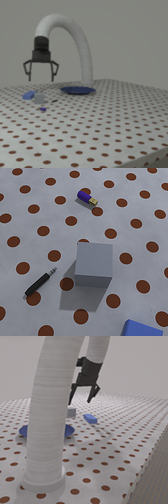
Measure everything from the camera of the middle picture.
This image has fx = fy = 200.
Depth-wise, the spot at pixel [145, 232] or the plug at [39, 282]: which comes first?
the plug at [39, 282]
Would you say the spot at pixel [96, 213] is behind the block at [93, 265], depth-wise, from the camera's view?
yes
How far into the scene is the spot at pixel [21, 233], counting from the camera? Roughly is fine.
~28 cm
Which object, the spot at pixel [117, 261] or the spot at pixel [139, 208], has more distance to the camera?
the spot at pixel [139, 208]
